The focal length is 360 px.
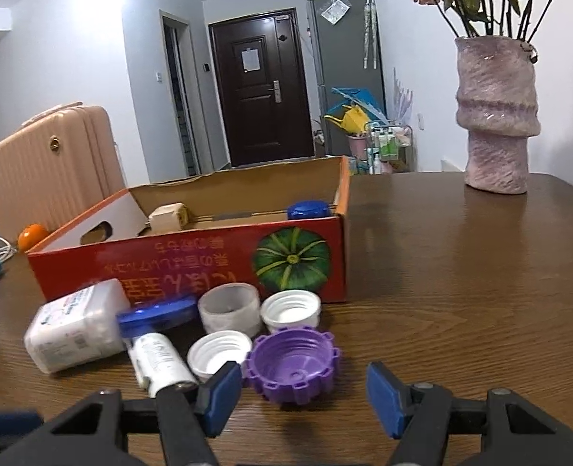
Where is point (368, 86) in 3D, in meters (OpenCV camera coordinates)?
(0.666, -1.260, 2.778)

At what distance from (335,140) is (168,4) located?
95.83 inches

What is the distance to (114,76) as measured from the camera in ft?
8.097

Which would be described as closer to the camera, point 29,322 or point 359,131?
point 29,322

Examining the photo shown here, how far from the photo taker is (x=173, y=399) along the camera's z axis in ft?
0.292

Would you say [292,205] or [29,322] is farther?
[292,205]

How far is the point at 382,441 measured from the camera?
15.0 cm

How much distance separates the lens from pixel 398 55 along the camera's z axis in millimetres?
2027

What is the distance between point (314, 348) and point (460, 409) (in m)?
0.124

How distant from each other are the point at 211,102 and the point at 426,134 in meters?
3.430

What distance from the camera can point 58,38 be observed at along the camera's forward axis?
7.607 ft

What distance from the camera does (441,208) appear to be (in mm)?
435

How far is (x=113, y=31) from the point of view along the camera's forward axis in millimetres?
2315

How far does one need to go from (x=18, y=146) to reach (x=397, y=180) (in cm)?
70.7

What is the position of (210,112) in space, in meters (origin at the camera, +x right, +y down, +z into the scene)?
(-0.986, -1.577, 4.376)

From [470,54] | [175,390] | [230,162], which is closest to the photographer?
[175,390]

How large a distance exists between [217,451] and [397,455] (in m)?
0.133

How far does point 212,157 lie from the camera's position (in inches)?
171.38

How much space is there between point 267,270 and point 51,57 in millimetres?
3419

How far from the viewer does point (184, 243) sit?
26.5 centimetres

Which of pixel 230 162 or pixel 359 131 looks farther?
pixel 230 162

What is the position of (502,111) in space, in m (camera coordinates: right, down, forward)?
(0.297, -0.183, 0.413)

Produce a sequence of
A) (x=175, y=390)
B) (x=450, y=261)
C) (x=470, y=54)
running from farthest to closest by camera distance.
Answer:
(x=470, y=54)
(x=450, y=261)
(x=175, y=390)
